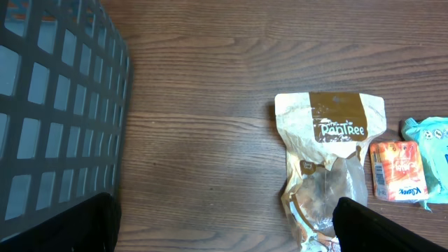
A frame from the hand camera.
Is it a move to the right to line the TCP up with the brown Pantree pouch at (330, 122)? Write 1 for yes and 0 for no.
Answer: 1
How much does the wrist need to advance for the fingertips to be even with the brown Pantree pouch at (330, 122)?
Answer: 17.8 cm
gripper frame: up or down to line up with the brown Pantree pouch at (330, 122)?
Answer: down
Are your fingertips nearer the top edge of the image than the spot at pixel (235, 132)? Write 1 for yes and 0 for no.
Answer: 0
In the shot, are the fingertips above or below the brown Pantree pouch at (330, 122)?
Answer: below
